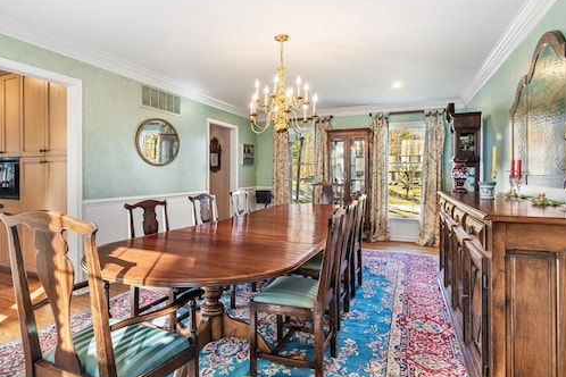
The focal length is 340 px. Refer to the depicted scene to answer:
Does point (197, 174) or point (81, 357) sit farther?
point (197, 174)

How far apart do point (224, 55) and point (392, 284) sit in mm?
3023

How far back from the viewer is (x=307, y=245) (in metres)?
2.10

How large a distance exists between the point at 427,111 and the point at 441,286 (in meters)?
3.43

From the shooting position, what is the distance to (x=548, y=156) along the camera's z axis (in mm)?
2367

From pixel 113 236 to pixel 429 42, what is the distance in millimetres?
3831

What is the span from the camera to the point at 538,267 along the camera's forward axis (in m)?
1.58

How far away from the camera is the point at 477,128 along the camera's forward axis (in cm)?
434

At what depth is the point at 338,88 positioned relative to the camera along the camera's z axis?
4.97 m

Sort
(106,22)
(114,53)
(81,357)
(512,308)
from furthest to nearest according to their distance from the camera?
(114,53), (106,22), (512,308), (81,357)

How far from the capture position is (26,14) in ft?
8.17

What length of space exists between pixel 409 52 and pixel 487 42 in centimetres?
67

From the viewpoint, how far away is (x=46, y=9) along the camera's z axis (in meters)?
2.43

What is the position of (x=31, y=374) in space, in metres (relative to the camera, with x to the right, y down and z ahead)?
(-0.99, 0.73, 1.29)

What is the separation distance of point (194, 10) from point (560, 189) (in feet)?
9.00

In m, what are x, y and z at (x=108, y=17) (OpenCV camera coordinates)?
(-1.42, -1.39, 2.60)

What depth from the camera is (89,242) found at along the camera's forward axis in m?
1.08

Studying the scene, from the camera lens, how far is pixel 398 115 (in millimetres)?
6250

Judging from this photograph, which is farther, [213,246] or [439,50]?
[439,50]

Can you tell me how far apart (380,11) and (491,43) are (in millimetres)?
1452

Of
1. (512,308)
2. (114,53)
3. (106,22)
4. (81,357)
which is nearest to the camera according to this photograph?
(81,357)

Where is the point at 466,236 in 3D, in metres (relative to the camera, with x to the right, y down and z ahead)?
(1.09, 0.28, 2.16)

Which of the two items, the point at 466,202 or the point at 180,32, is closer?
the point at 466,202
